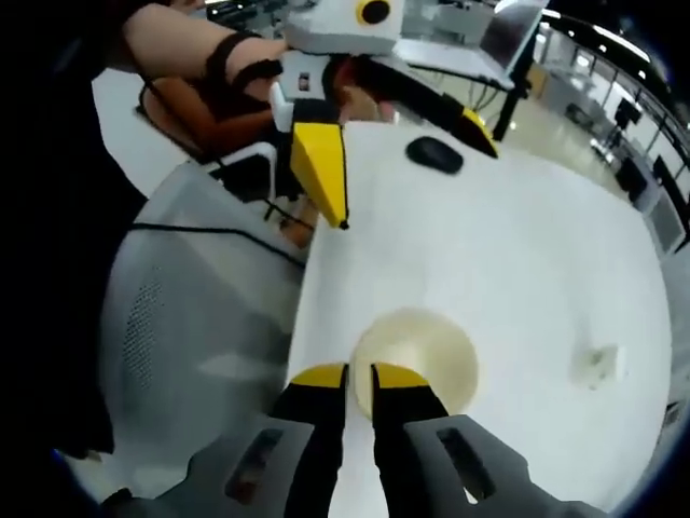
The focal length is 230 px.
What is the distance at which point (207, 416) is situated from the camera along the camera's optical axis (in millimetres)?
153

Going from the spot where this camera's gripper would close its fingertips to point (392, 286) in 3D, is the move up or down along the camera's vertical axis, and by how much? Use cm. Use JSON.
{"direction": "up", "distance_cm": 3.0}

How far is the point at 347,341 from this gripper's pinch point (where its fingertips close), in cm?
10.1

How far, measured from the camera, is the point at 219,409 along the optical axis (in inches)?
6.54

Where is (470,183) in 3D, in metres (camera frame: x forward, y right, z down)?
(0.321, 0.183, -0.127)

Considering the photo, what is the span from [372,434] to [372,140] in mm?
435

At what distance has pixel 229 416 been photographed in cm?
17.4

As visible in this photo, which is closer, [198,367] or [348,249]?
[198,367]

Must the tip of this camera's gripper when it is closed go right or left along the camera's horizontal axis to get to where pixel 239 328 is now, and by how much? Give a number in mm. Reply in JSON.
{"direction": "left", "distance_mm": 130}

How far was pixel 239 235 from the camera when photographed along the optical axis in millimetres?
213

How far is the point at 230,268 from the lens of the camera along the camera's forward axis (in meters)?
0.202

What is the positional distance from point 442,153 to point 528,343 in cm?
30.8

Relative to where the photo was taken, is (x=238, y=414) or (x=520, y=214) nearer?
(x=238, y=414)

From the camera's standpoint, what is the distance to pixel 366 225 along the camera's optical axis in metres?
0.287

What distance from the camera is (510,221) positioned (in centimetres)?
28.7

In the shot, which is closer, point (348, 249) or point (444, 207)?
point (348, 249)

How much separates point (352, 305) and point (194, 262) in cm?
16.4

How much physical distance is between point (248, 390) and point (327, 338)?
0.106m

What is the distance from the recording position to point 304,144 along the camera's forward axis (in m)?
0.098

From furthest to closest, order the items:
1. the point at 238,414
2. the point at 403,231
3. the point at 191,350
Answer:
the point at 403,231
the point at 238,414
the point at 191,350

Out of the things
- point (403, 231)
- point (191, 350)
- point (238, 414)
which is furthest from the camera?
point (403, 231)

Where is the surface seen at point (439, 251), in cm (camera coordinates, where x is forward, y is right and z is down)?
(26.7, 10.1, -1.3)

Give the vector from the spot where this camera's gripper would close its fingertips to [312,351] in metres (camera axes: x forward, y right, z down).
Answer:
(0.091, -0.057, 0.035)

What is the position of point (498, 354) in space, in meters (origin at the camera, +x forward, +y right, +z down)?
(0.207, 0.159, 0.103)

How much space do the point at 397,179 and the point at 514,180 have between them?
23.2 centimetres

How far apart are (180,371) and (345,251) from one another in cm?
22.2

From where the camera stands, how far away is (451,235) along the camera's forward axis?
277 millimetres
